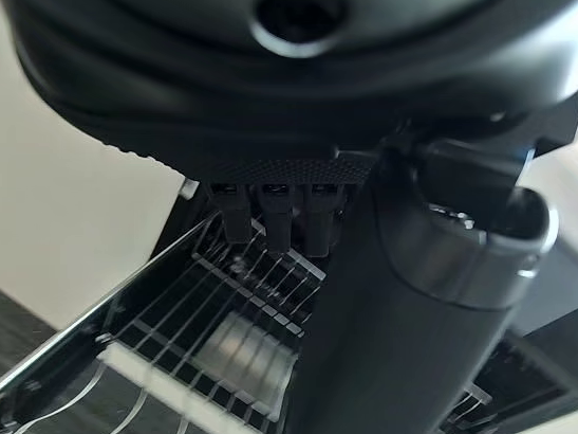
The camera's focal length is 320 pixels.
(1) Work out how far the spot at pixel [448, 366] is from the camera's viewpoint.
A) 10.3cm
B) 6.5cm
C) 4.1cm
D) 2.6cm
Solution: B)
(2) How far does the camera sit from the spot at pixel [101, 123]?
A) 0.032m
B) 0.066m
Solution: B)
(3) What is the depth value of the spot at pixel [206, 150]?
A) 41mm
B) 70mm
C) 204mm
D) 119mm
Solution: B)
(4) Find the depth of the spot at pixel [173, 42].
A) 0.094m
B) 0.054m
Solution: B)
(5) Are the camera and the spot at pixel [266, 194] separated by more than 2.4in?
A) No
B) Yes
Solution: B)
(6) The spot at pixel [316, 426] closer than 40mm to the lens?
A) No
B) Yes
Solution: A)
